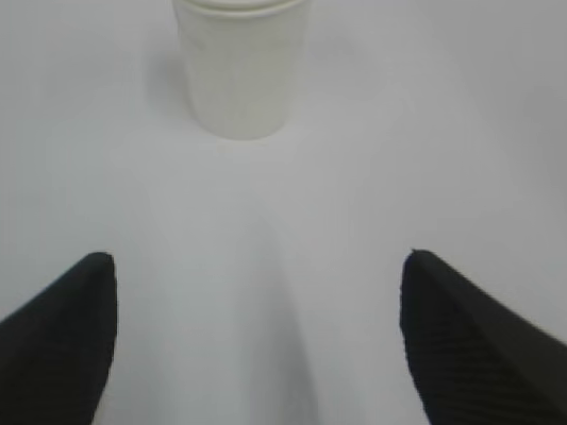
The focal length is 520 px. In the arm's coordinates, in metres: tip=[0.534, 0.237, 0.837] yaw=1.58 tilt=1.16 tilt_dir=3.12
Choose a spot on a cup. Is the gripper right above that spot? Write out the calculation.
Cup: pixel (245, 31)
Where the gripper would land: (240, 416)
Offset right in the image ≈ -0.005 m
Offset up in the image ≈ 0.122 m
Image right, in the arm's axes = (cos(yaw), sin(yaw)) = (cos(1.58), sin(1.58)) = (-0.009, 1.000)
Image up, in the arm's axes = (-sin(yaw), cos(yaw)) = (-1.000, -0.009)
Move = offset right · image right + offset up · image up = -0.005 · (-0.009, 1.000) + 0.122 · (-1.000, -0.009) = (-0.122, -0.006) m
New position = tip + move = (0.534, 0.237) + (-0.122, -0.006) = (0.412, 0.231) m
Distance to move = √((-0.122)² + (-0.006)²) = 0.122 m
Lined up (within 0.02 m)? 0.122 ≥ 0.02, so no
